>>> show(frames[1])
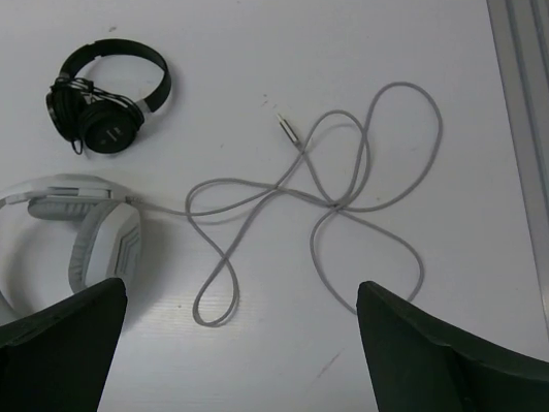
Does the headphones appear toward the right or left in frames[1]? left
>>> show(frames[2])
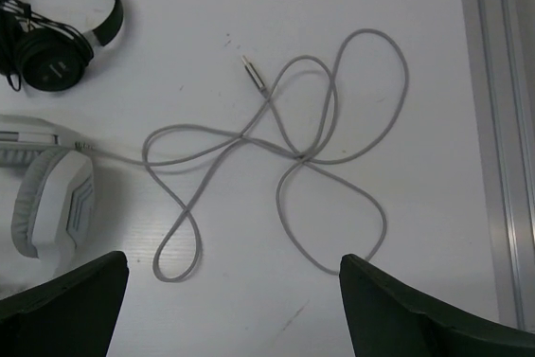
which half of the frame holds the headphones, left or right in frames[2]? left
